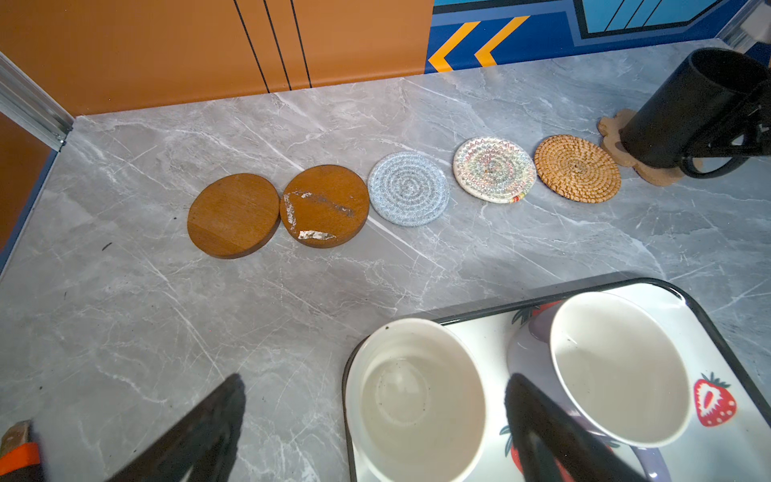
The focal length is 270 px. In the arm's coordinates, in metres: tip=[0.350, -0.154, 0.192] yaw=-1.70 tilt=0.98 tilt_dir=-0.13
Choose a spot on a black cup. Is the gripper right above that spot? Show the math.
Black cup: at (684, 109)
Spot straight below the gripper: (373, 397)
Offset right in the image ≈ 0.346 m
Offset up in the image ≈ 0.259 m
Image right, in the arm's axes = (cos(yaw), sin(yaw)) = (cos(-1.70), sin(-1.70)) = (-0.129, -0.992)
Image up, in the arm's axes = (-sin(yaw), cos(yaw)) = (0.992, -0.129)
Move = offset right × image right + offset up × image up = 0.346 × (-0.129, -0.992) + 0.259 × (0.992, -0.129) = (0.212, -0.377) m
Goal = tip + move = (0.350, -0.154) + (0.212, -0.377) = (0.562, -0.531) m
Distance to move = √(0.212² + (-0.377)²) = 0.433 m
Lined up (within 0.02 m)? 0.433 ≥ 0.02, so no
